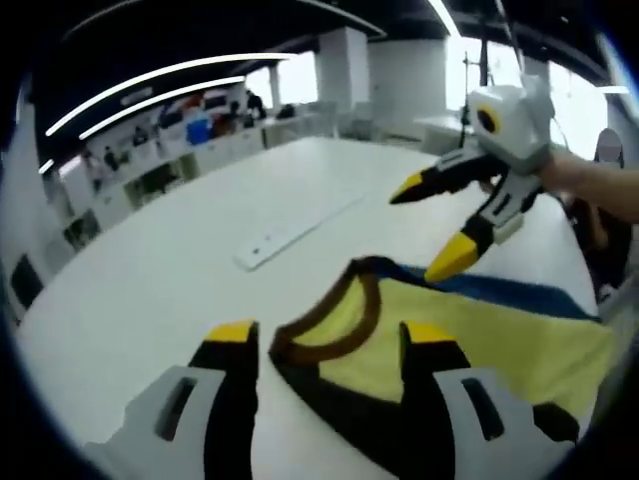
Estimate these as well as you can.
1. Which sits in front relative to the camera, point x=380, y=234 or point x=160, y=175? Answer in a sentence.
Between point x=380, y=234 and point x=160, y=175, the one more in the foreground is point x=380, y=234.
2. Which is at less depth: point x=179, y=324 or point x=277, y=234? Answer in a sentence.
Of the two, point x=179, y=324 and point x=277, y=234, the one nearest the camera is point x=179, y=324.
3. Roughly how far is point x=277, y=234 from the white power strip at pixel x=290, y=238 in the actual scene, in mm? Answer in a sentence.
The real-world distance between point x=277, y=234 and the white power strip at pixel x=290, y=238 is approximately 27 mm.
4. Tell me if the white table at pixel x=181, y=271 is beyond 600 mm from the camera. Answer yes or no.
No.
